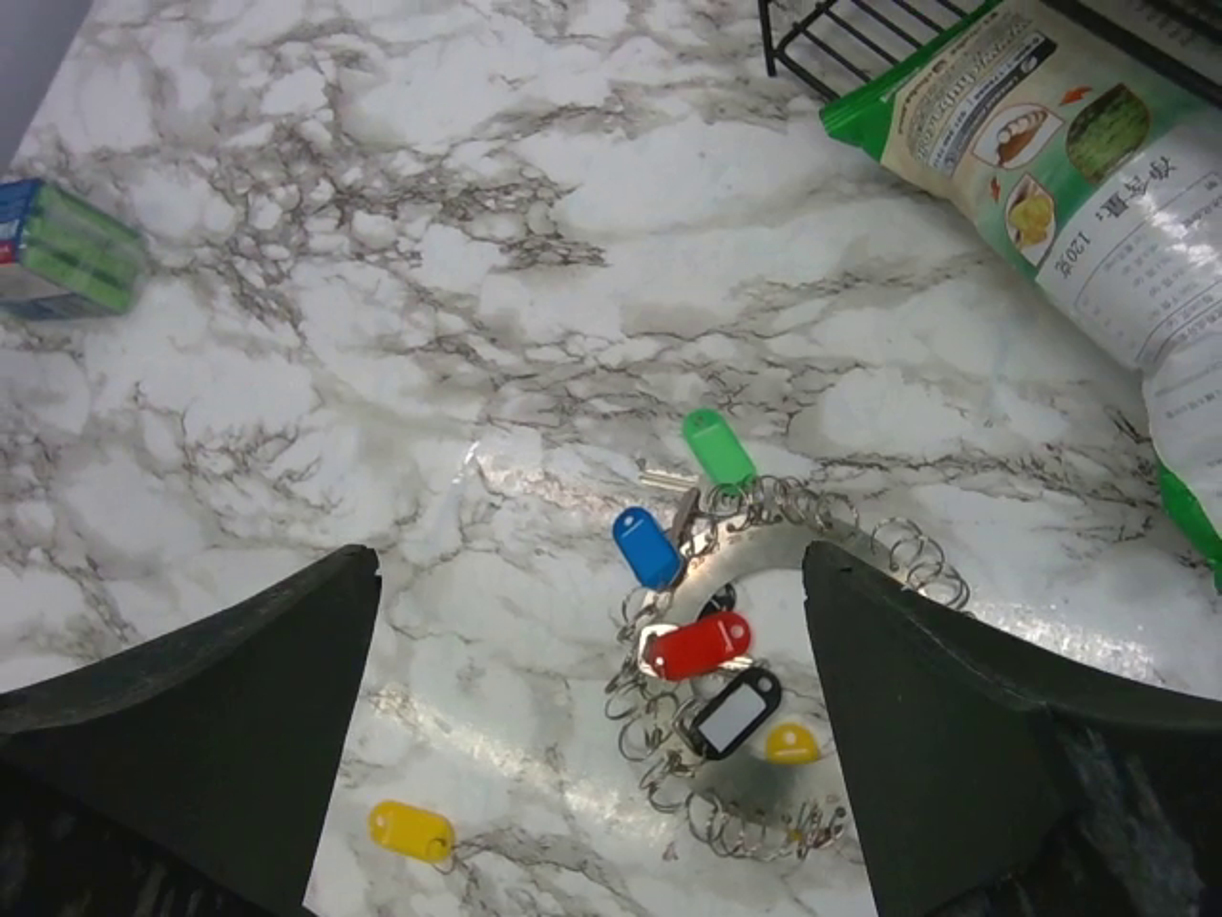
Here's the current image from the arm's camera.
**Would a robot be mistaken if it reported that the blue key at (646, 549) appears right of the yellow key at (413, 831) in the camera image?**
No

**Does the yellow key at (413, 831) appear somewhere other than left of the photo's centre?**
No

**With y measured downward from the top of the image, whose center has the lower y number, the red key at (697, 648) or the yellow key at (413, 831)?**
The red key

